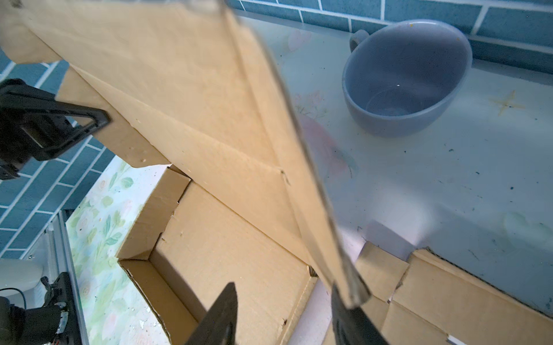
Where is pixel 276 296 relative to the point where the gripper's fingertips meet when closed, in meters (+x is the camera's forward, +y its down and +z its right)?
(0.165, 0.094, -0.006)

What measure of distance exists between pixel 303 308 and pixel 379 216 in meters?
0.140

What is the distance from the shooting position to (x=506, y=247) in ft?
0.625

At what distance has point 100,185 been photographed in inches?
20.89

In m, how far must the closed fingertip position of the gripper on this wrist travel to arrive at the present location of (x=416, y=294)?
0.191

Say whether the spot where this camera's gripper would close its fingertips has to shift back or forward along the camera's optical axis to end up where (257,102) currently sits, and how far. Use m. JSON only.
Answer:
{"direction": "back", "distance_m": 0.040}

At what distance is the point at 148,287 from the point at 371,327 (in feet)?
1.179

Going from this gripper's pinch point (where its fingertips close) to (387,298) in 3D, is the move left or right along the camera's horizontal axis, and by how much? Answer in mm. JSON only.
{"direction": "right", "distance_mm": 117}

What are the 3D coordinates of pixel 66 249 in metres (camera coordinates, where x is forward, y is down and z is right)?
(0.495, 0.163, -0.547)

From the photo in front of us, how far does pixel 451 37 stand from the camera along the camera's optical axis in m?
0.199

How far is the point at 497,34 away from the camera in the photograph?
0.240 meters

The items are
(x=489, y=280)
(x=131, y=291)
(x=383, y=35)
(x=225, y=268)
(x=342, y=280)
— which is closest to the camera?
(x=342, y=280)

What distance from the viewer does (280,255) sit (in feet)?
0.900

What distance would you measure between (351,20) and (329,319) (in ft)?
1.489

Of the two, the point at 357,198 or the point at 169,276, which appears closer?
the point at 357,198

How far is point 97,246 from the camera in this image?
451 mm

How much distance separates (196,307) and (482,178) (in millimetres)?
408

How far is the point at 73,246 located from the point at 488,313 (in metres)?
0.781

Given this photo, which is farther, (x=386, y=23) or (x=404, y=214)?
(x=386, y=23)

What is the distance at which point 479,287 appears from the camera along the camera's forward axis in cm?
18.2

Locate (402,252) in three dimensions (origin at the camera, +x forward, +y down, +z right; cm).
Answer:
(22.2, 7.6, 13.7)

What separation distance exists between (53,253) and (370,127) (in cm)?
79.3

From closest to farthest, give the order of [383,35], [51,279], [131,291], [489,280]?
[489,280] → [383,35] → [131,291] → [51,279]

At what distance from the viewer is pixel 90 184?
587 mm

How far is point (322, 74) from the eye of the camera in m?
0.347

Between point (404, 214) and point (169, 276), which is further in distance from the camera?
point (169, 276)

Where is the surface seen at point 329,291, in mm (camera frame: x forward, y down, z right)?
(126, 67, 31)
